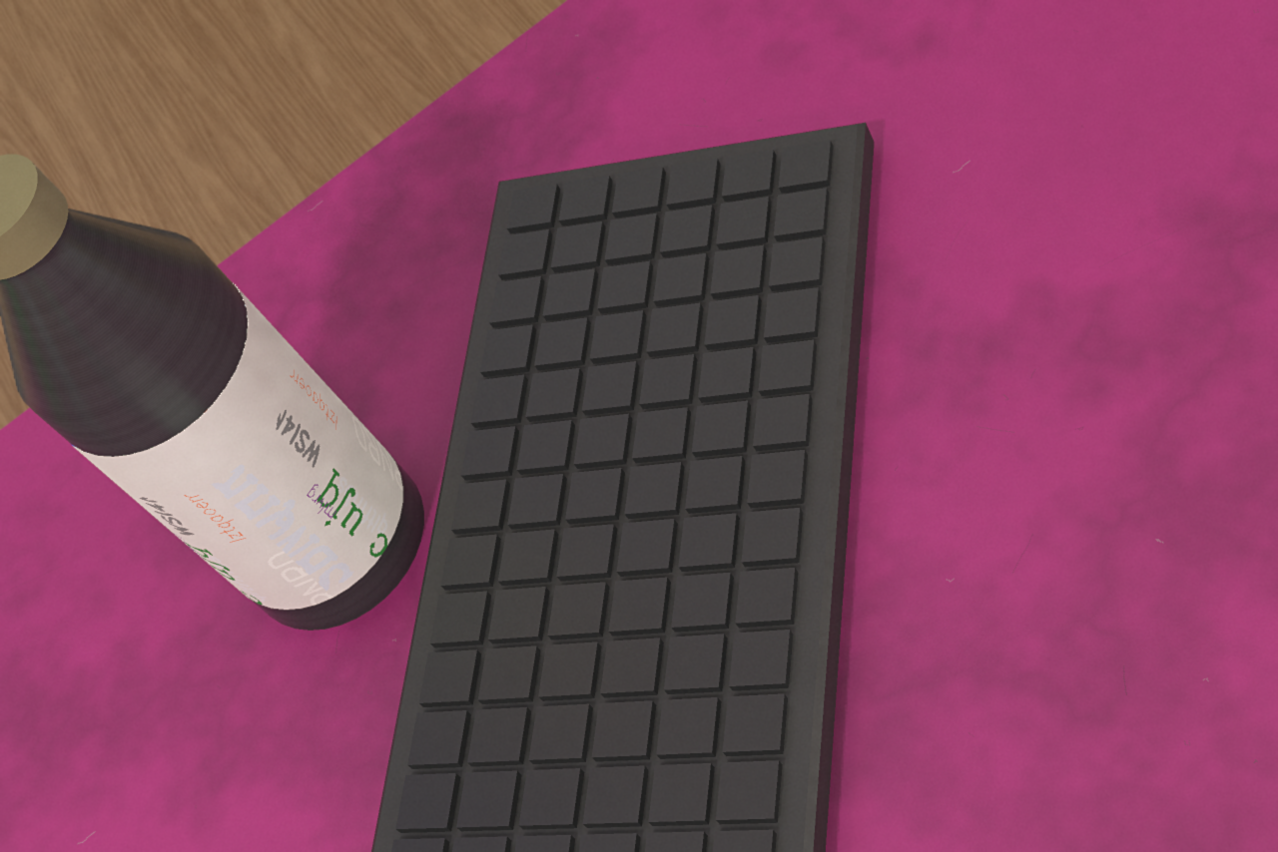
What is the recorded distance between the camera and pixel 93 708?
25.31 inches

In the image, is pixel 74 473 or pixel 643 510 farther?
pixel 74 473

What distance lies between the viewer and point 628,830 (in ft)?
1.745

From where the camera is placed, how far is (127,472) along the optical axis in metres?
0.550

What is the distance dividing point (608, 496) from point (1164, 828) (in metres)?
0.186

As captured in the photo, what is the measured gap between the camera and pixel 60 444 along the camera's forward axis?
2.342 feet

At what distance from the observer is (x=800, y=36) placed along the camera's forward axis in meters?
0.683

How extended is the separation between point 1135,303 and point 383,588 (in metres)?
0.242

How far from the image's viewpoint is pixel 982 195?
2.027 ft

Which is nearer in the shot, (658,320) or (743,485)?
(743,485)

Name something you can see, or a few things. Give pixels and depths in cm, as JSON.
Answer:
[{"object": "bottle", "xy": [199, 408], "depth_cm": 53.7}]

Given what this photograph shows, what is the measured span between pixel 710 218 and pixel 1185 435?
0.548ft

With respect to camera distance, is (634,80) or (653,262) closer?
(653,262)

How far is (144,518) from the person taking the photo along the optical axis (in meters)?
0.679

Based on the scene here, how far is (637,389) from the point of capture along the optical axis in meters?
0.610

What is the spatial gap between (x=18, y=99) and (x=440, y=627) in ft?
6.585

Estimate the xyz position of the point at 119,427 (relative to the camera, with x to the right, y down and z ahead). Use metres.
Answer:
(-0.138, 0.000, 0.530)

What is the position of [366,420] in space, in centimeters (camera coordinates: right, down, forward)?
(-9.1, -0.2, 66.4)
